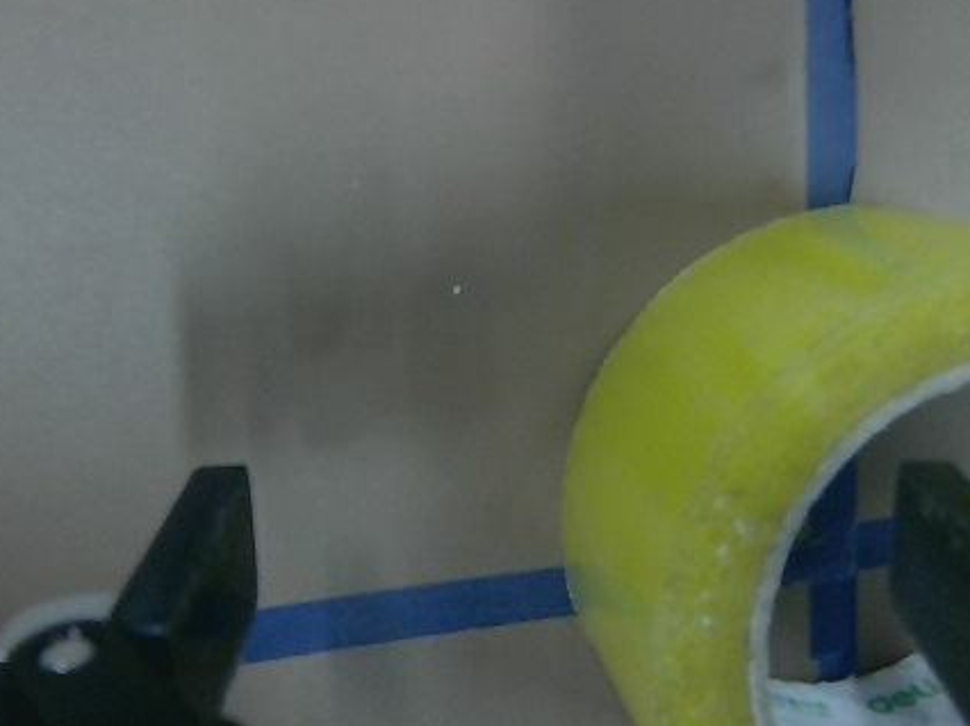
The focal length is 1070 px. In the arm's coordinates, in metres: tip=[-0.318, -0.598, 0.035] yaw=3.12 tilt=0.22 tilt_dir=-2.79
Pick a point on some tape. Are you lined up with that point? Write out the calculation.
Tape: pixel (832, 319)
Going straight down, the gripper lands at: (522, 422)
Error right in the picture ≈ 0.036 m
Error up in the picture ≈ 0.026 m
Picture right, in the arm's axes = (cos(yaw), sin(yaw)) = (cos(3.12), sin(3.12)) = (-1.000, 0.022)
Picture up, in the arm's axes = (-sin(yaw), cos(yaw)) = (-0.022, -1.000)
Move = error right · picture right + error up · picture up = 0.036 · (-1.000, 0.022) + 0.026 · (-0.022, -1.000) = (-0.037, -0.025) m
Target = tip + move = (-0.318, -0.598) + (-0.037, -0.025) = (-0.355, -0.623) m
Distance to move = √((-0.037)² + (-0.025)²) = 0.045 m
Lined up (within 0.02 m)? 0.045 ≥ 0.02, so no
